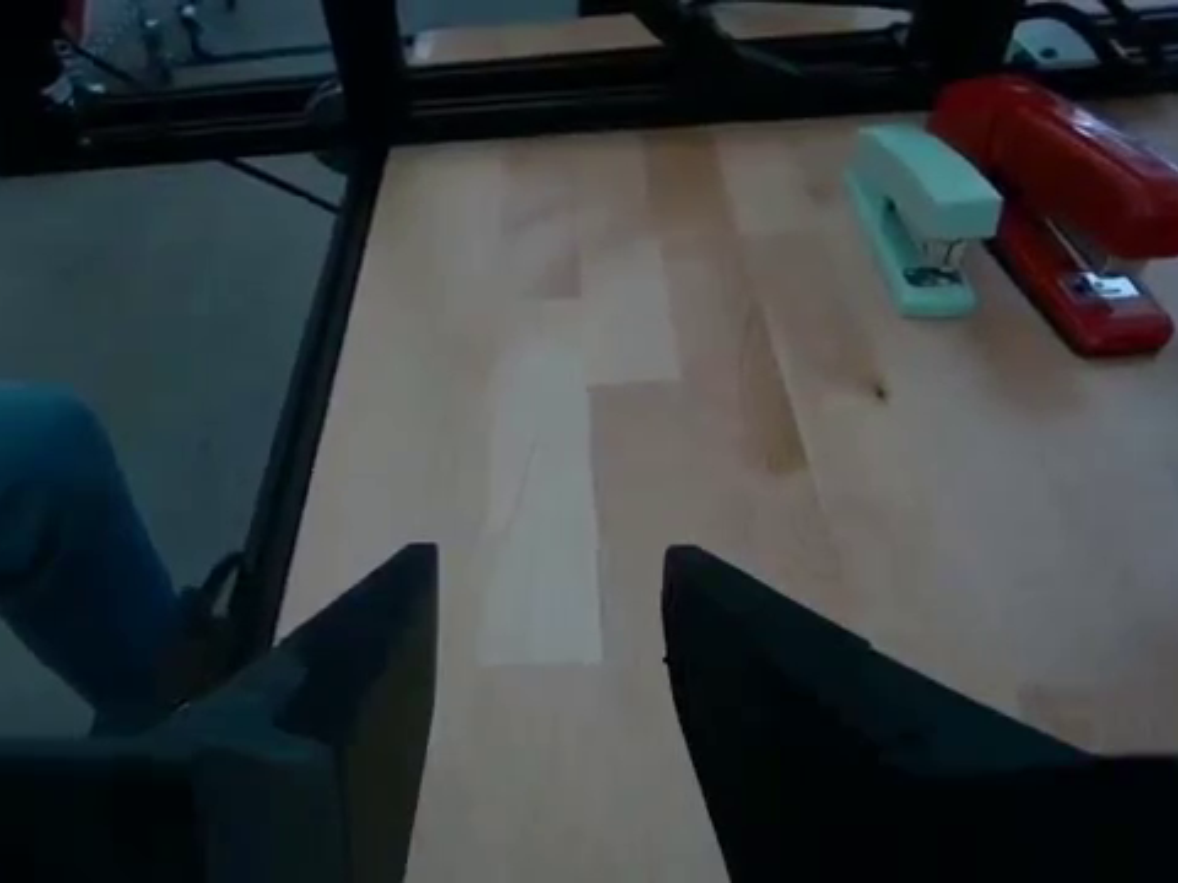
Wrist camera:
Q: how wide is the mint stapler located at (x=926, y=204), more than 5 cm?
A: Yes.
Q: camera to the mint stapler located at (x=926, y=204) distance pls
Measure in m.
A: 0.349
